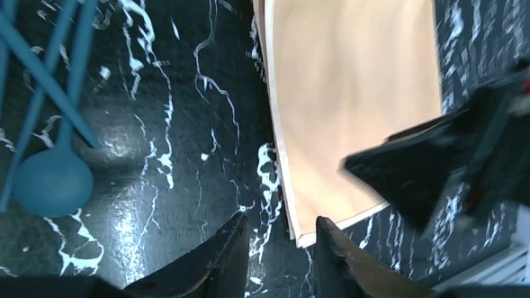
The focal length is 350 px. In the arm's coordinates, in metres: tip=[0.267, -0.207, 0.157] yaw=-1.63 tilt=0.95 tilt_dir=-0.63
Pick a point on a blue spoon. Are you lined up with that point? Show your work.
Blue spoon: pixel (55, 180)
Where the gripper would land if lowered vertically: (170, 186)
Offset right in the picture ≈ -0.074 m
Offset up in the picture ≈ 0.011 m
Picture right, in the arm's axes = (cos(yaw), sin(yaw)) = (cos(-1.63), sin(-1.63)) = (-0.059, -0.998)
Picture up, in the arm's axes = (-sin(yaw), cos(yaw)) = (0.998, -0.059)
Move = offset right × picture right + offset up × picture up = -0.074 × (-0.059, -0.998) + 0.011 × (0.998, -0.059) = (0.015, 0.073) m
Target = tip + move = (0.267, -0.207) + (0.015, 0.073) = (0.282, -0.134) m
Distance to move = √(0.015² + 0.073²) = 0.075 m
Lined up (within 0.02 m)? 0.075 ≥ 0.02, so no
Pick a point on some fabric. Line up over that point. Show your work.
Fabric: pixel (348, 41)
Where the gripper would land if lowered vertically: (170, 186)
Offset right in the picture ≈ 0.180 m
Offset up in the picture ≈ 0.135 m
Picture right, in the arm's axes = (cos(yaw), sin(yaw)) = (cos(-1.63), sin(-1.63)) = (-0.059, -0.998)
Picture up, in the arm's axes = (-sin(yaw), cos(yaw)) = (0.998, -0.059)
Move = offset right × picture right + offset up × picture up = 0.180 × (-0.059, -0.998) + 0.135 × (0.998, -0.059) = (0.124, -0.188) m
Target = tip + move = (0.267, -0.207) + (0.124, -0.188) = (0.391, -0.395) m
Distance to move = √(0.124² + (-0.188)²) = 0.225 m
Lined up before moving (within 0.02 m)? 0.225 ≥ 0.02, so no
